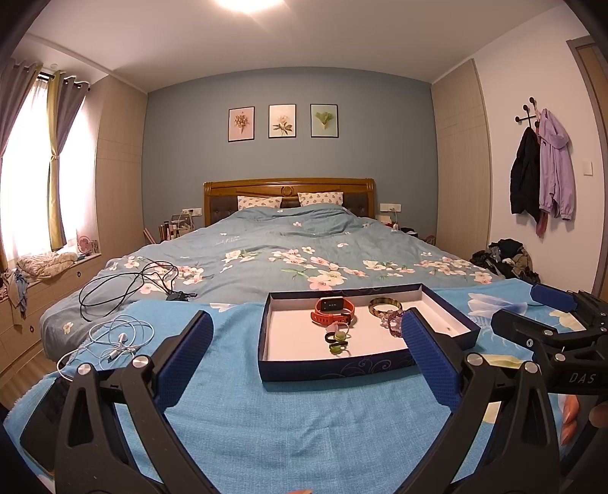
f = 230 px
Looking at this photo, what's the depth of the surface at (483, 143) in m?
1.54

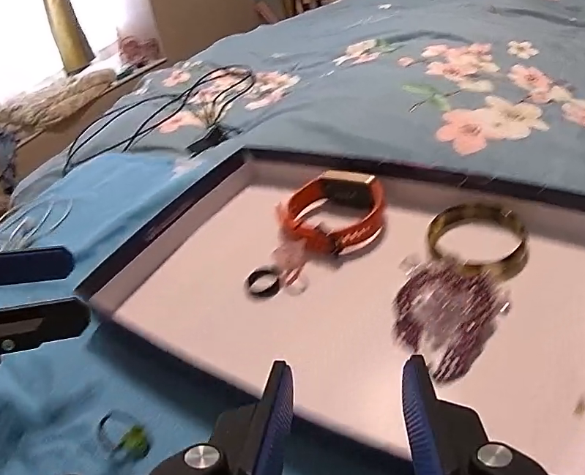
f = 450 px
Looking at this photo, what's the depth of the surface at (490, 387) in m?
0.18

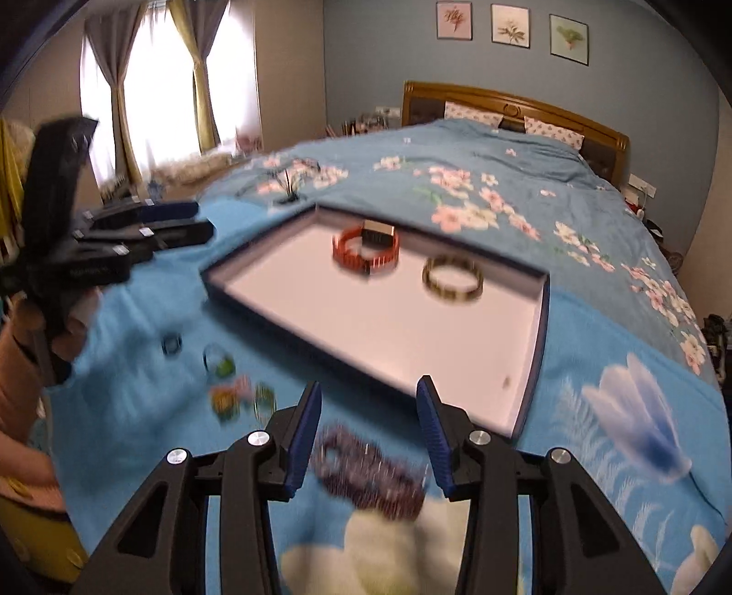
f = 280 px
Looking at this photo, what's the depth of the surface at (391, 134) in m?
1.37

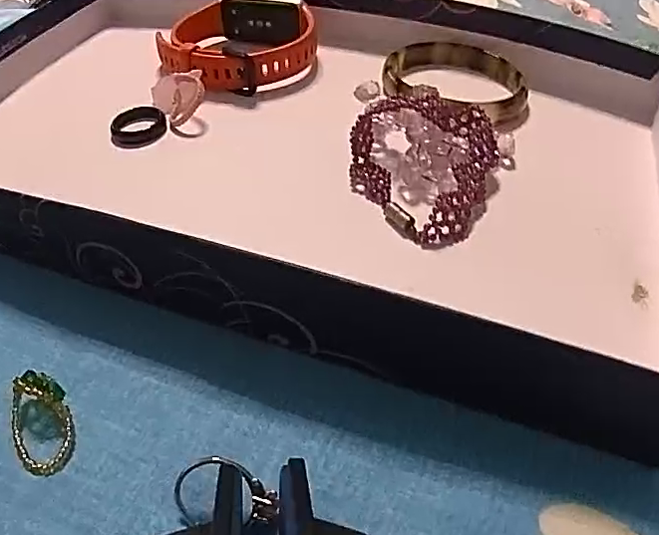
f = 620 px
Looking at this photo, what's the depth of the surface at (135, 111) in m?
0.23

